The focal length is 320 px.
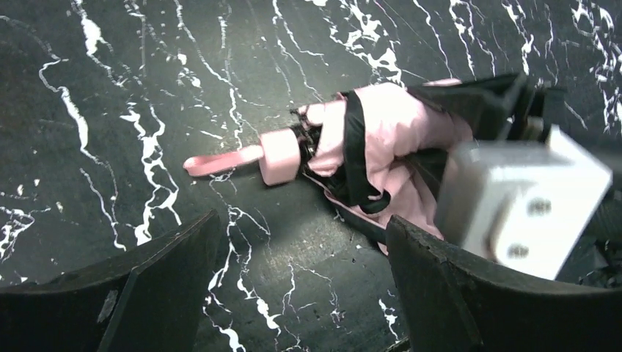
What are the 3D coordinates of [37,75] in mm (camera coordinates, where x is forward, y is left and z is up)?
(235, 201, 78)

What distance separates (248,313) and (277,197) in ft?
0.33

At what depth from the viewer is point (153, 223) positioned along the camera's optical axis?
0.25 metres

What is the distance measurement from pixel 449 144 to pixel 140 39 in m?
0.26

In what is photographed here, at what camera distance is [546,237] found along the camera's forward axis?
0.369 ft

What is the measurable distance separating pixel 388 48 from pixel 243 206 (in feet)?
0.65

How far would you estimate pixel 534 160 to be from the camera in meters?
0.11

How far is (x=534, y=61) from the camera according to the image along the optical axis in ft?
1.09

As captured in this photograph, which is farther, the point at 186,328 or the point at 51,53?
the point at 51,53

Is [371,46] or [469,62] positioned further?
[469,62]

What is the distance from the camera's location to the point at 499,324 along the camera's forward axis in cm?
6.1

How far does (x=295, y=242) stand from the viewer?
273mm

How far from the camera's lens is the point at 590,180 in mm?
103

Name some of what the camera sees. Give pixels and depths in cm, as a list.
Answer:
- handle (279, 155): 22.4 cm

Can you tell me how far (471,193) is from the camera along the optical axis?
0.11 m

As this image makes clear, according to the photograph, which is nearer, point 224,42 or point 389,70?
point 224,42

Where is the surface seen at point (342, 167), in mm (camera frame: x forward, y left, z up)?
(236, -28, 8)

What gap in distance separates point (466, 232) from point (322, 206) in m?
0.17
